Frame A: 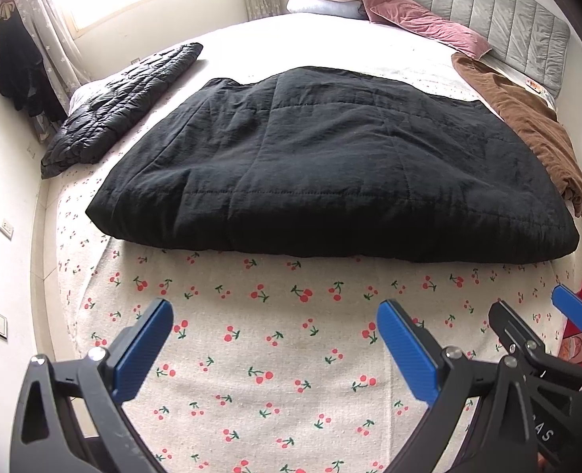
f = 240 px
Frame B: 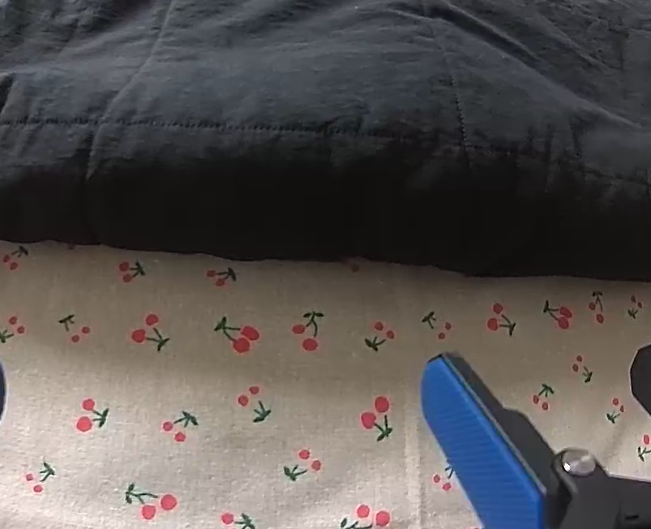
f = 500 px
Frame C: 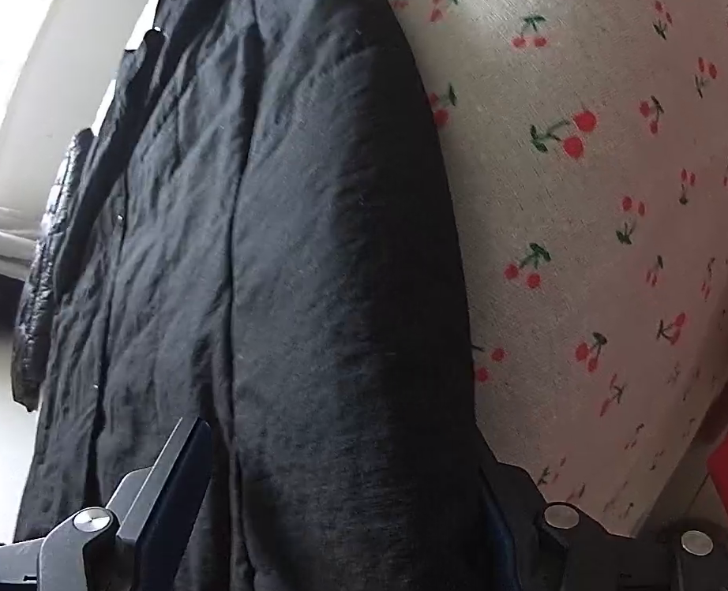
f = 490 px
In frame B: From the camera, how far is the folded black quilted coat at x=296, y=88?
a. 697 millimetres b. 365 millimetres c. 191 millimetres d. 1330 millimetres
c. 191 millimetres
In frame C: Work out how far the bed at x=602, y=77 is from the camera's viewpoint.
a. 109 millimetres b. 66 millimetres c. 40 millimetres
a. 109 millimetres
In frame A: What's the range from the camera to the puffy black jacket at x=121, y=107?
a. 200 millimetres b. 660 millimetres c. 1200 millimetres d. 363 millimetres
d. 363 millimetres
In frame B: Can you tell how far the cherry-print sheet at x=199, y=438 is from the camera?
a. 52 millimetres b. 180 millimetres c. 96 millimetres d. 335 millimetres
b. 180 millimetres
